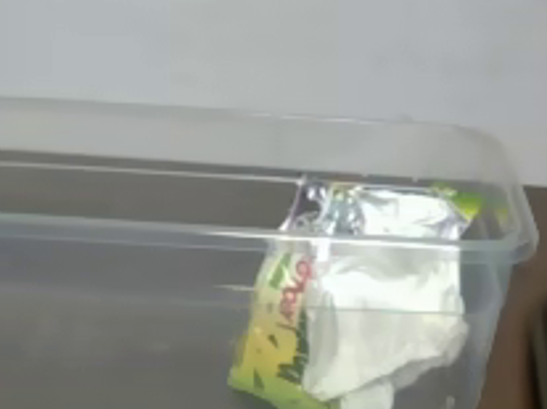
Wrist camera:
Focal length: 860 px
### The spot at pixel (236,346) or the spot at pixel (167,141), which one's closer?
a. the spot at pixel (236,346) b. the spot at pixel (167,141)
a

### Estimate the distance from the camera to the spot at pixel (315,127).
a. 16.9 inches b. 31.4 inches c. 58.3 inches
a

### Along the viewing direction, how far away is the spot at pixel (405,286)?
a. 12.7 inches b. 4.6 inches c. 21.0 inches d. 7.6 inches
a

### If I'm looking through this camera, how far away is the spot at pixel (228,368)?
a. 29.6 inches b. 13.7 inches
b

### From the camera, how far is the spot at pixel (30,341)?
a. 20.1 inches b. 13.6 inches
b

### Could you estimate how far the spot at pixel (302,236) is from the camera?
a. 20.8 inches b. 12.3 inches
b

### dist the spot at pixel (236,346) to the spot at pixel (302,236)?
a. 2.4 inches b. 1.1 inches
a

